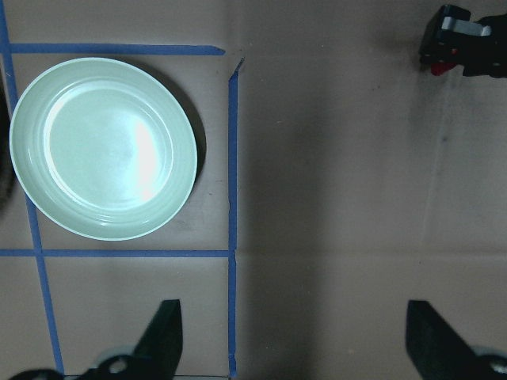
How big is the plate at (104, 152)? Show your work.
Actual size: about 19.9 cm
Opposite edges: (34, 80), (171, 217)
Apparent size = sqrt((171 - 34)^2 + (217 - 80)^2) = 194 px
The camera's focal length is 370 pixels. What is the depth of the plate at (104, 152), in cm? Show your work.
Distance = focal length * actual size / apparent size = 370 * 19.9 / 194 = 38.0 cm
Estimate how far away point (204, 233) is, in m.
0.454
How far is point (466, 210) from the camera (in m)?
0.454
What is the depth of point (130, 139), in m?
0.415
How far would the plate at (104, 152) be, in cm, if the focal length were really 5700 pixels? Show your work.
Distance = focal length * actual size / apparent size = 5700 * 19.9 / 194 = 584.7 cm
